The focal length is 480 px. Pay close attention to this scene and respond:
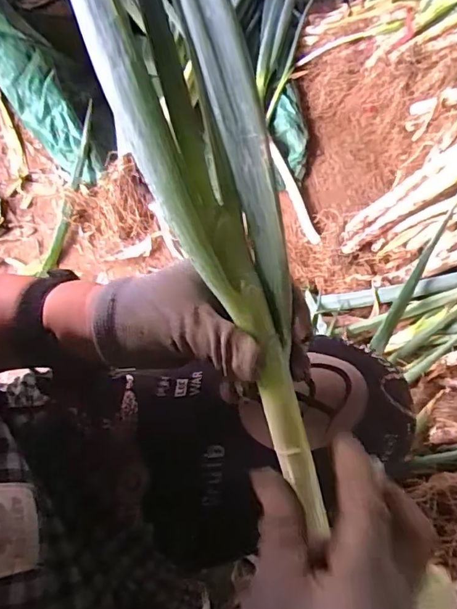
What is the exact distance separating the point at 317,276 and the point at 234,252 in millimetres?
670

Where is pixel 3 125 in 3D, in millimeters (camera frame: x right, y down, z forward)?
(-496, -397, 1100)

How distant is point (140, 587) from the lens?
396mm

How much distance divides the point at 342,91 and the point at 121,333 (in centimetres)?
96.6

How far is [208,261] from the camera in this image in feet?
0.916

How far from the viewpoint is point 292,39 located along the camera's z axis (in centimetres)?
117.8

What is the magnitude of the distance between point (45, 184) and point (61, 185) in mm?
30

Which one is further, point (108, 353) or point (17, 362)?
point (17, 362)

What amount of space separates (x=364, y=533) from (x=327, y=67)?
110.3cm

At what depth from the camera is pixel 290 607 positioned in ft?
0.722

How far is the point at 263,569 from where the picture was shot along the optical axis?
0.787 ft

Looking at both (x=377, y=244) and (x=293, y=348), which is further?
(x=377, y=244)

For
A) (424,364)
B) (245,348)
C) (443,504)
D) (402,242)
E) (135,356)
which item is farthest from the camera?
(402,242)

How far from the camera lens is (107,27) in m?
0.267

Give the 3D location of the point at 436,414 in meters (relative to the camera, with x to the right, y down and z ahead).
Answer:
(0.276, 0.145, 0.628)

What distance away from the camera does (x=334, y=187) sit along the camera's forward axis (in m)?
1.024

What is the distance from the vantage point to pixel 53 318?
328 mm

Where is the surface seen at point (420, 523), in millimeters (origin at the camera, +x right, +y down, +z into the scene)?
(98, 111, 241)

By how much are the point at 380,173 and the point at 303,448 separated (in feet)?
2.876

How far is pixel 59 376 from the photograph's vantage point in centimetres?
38.2

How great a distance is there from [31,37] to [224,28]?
2.934ft

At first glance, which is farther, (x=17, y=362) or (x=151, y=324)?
(x=17, y=362)

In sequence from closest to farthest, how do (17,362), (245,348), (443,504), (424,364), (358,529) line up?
1. (358,529)
2. (245,348)
3. (17,362)
4. (443,504)
5. (424,364)
